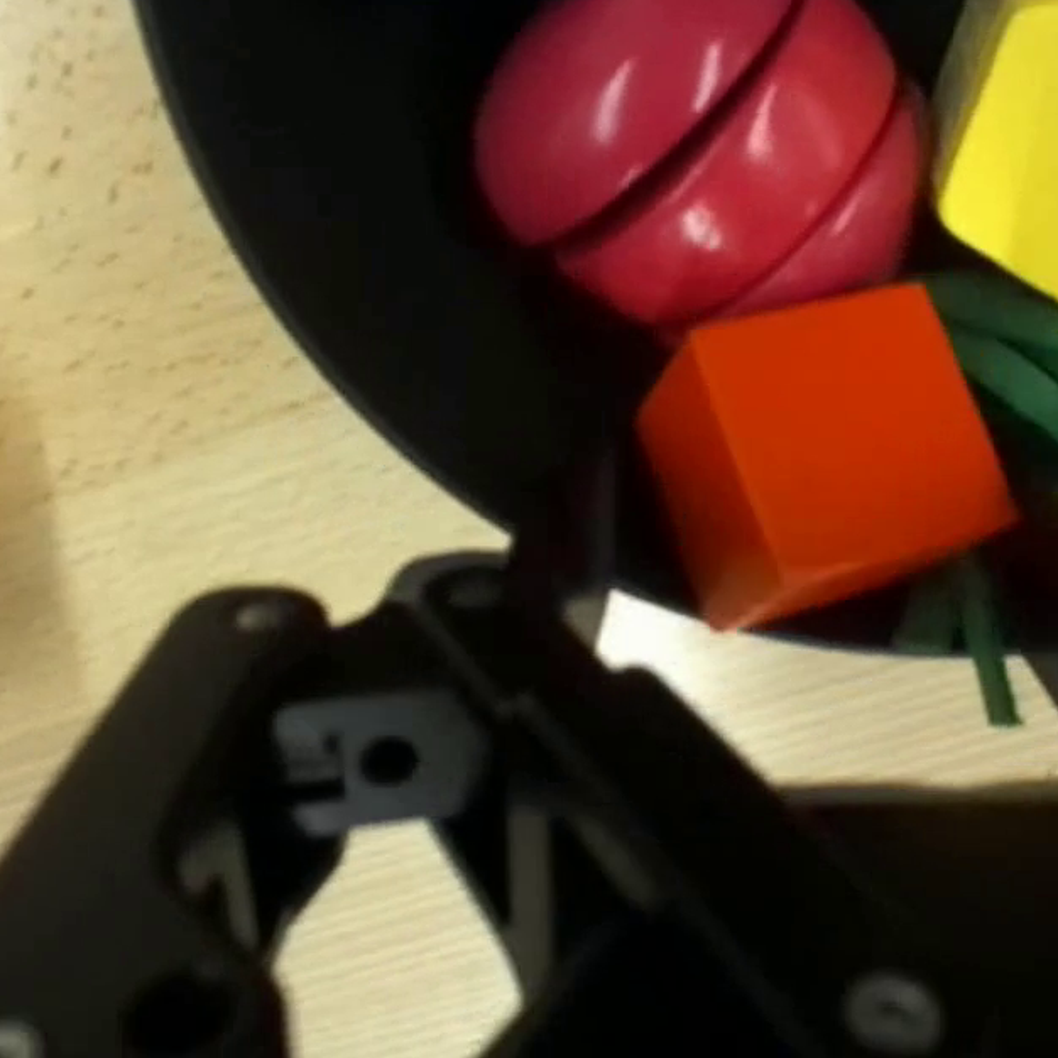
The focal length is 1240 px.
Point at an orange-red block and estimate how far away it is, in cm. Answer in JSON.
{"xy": [815, 440], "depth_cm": 14.4}
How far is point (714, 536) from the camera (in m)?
0.150
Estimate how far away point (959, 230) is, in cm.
16.0
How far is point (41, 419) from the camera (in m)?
0.219
